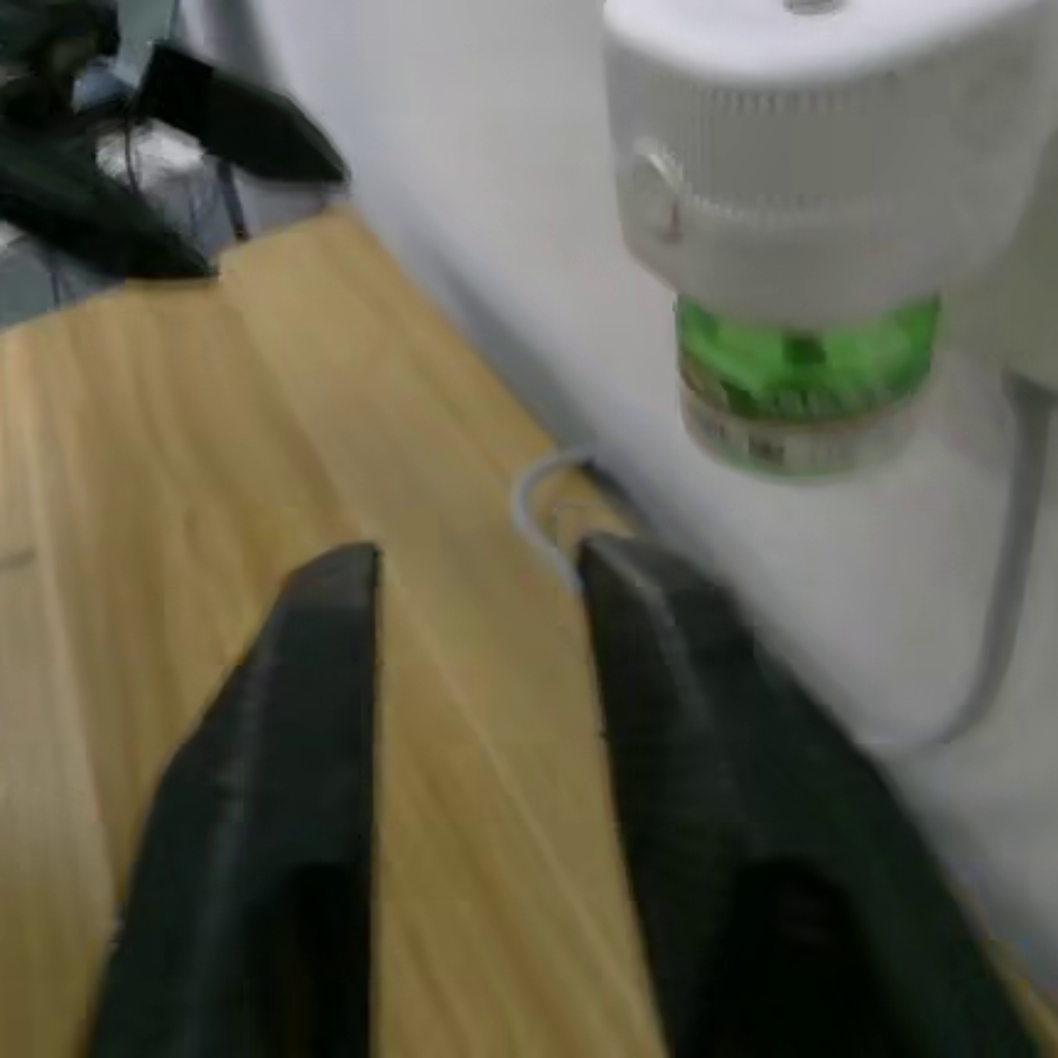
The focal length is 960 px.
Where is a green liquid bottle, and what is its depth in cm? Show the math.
Location: (779, 401)
Endpoints: (681, 387), (924, 387)
Apparent size = 924 - 681 = 243 px
True size ~ 4.1 cm
Depth = focal length * true size / apparent size = 960 * 4.1 / 243 = 16.2 cm
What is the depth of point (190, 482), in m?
0.493
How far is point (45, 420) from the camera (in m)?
0.563
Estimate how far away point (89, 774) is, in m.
0.376
